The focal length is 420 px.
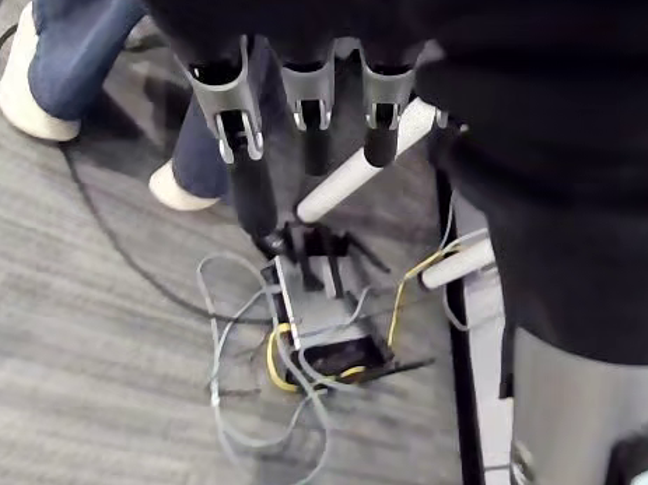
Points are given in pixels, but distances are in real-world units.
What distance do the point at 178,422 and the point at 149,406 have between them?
4.6 centimetres

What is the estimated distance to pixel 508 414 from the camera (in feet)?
2.73

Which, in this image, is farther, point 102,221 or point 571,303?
point 102,221

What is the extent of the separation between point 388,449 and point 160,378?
421 millimetres

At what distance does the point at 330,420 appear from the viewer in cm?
74.0

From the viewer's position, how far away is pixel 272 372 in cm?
71.7

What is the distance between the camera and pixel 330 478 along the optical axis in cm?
69.6

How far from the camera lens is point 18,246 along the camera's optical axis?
60.8 cm

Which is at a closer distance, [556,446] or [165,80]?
[556,446]

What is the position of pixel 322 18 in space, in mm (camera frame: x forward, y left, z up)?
(73, 0, 40)

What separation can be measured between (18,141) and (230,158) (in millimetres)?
703

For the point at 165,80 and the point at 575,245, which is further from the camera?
the point at 165,80

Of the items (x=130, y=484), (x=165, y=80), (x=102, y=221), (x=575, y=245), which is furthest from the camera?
(x=165, y=80)

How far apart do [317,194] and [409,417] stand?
0.48m

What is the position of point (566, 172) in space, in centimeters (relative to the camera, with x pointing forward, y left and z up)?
(4.6, -2.8, 0.8)

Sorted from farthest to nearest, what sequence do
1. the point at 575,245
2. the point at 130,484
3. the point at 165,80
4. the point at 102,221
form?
the point at 165,80 → the point at 102,221 → the point at 130,484 → the point at 575,245

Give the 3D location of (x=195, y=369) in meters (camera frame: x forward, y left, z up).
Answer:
(0.654, 0.188, -0.188)

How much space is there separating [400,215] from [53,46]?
0.82m

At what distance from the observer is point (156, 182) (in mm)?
734

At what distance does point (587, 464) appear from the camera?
0.06m

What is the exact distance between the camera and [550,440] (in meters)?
0.06

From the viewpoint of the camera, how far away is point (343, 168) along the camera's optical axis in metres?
0.82

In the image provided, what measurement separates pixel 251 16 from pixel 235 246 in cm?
72.5
